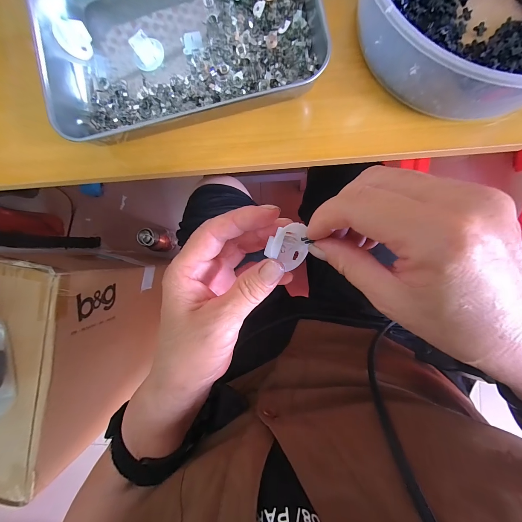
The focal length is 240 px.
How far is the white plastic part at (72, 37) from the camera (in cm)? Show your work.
Endpoints: (61, 18), (85, 60)
Physical size ≈ 4.9 cm
Size in pixels = √((85 - 61)² + (60 - 18)²) = 48 px
Distance = focal length · physical size / size in pixels = 240 · 4.9 / 48 = 24.5 cm
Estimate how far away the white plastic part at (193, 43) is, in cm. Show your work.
Endpoints: (191, 31), (191, 55)
Physical size ≈ 2.4 cm
Size in pixels = 55 - 31 = 24 px
Distance = focal length · physical size / size in pixels = 240 · 2.4 / 24 = 24.0 cm
